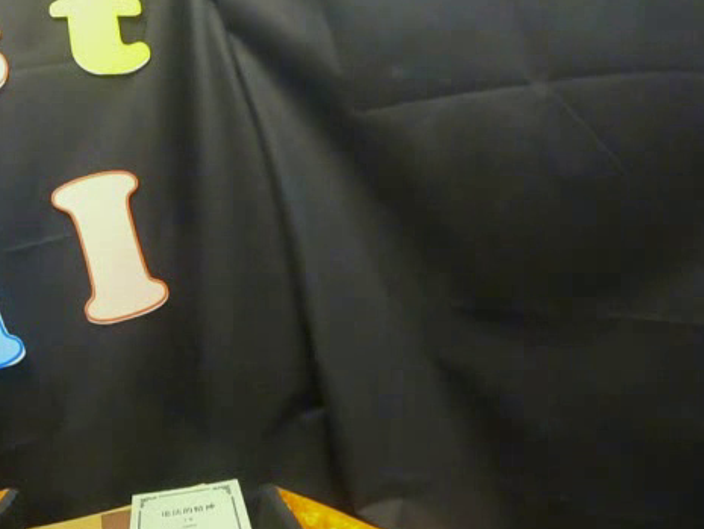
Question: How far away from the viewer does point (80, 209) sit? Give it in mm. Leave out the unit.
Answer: 321

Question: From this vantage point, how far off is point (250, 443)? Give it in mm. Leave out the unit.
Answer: 392

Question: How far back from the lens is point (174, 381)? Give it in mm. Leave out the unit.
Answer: 366

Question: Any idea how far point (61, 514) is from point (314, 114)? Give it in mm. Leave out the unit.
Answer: 424

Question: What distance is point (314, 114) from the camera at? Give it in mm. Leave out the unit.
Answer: 365

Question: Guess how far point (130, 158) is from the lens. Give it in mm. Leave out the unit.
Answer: 351

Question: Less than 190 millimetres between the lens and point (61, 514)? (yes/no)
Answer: No

